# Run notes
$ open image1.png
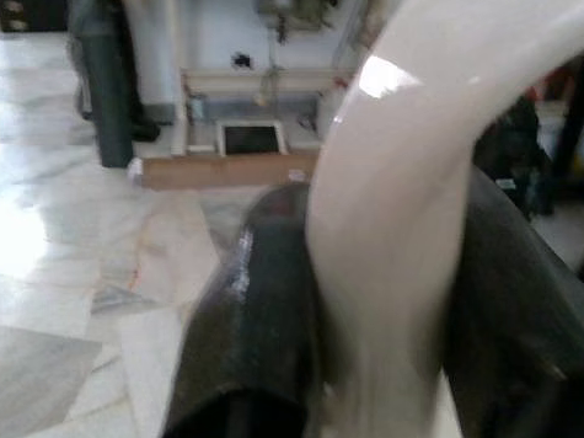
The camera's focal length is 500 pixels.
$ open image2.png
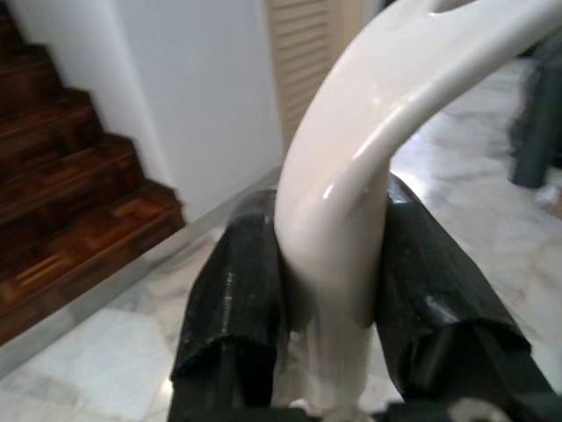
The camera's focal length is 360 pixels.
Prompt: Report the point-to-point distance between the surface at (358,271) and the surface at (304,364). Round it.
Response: Close to 3 centimeters.

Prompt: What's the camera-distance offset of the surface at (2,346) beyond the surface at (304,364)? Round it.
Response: Something like 88 centimeters.

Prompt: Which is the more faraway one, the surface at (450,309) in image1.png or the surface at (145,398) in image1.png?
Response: The surface at (145,398) in image1.png sits farther back.

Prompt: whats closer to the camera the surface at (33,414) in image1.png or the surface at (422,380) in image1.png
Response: That's the surface at (422,380) in image1.png.

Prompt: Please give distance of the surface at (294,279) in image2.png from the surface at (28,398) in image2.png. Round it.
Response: 119 centimeters or so.

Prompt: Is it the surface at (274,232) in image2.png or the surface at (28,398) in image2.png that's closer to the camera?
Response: the surface at (274,232) in image2.png

